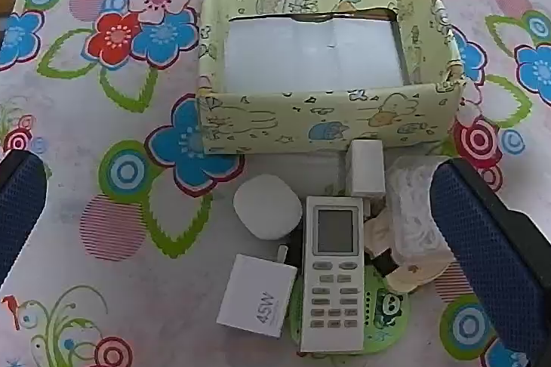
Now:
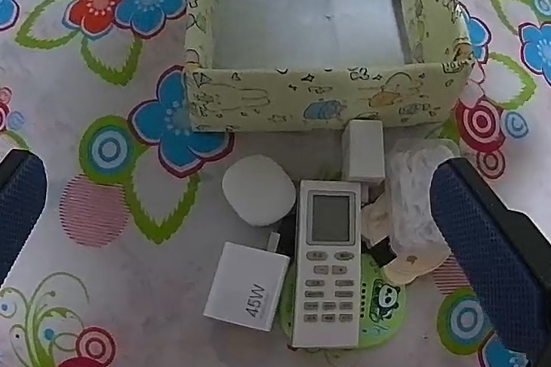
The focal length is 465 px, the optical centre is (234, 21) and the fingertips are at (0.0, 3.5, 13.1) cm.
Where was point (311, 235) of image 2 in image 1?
[317, 246]
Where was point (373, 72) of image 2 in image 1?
[370, 94]
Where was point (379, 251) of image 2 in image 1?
[381, 261]
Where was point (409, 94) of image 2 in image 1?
[406, 114]
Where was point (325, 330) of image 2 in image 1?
[332, 335]
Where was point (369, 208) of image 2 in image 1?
[371, 222]
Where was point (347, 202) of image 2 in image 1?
[351, 216]
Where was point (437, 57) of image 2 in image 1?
[432, 78]
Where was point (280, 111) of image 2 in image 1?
[287, 132]
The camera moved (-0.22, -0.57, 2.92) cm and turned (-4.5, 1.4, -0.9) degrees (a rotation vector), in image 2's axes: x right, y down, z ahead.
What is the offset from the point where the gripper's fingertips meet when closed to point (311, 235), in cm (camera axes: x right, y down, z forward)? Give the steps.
Match in image 1: (317, 246)
Lens distortion: too large to triangulate
Depth ≈ 28.7 cm
Right of the camera ≈ 5.2 cm
Down from the camera ≈ 14.4 cm
Offset = (right, down, depth) - fingertips = (5.2, 14.4, 28.7) - (0.0, 3.5, 13.1) = (5.2, 10.9, 15.6) cm
Is that point where the fingertips would close? no
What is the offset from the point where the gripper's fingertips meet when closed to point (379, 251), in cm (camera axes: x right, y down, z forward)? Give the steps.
Match in image 1: (381, 261)
Lens distortion: too large to triangulate
Depth ≈ 29.1 cm
Right of the camera ≈ 10.3 cm
Down from the camera ≈ 16.4 cm
Offset = (right, down, depth) - fingertips = (10.3, 16.4, 29.1) - (0.0, 3.5, 13.1) = (10.3, 12.9, 16.0) cm
Is that point where the fingertips would close? no
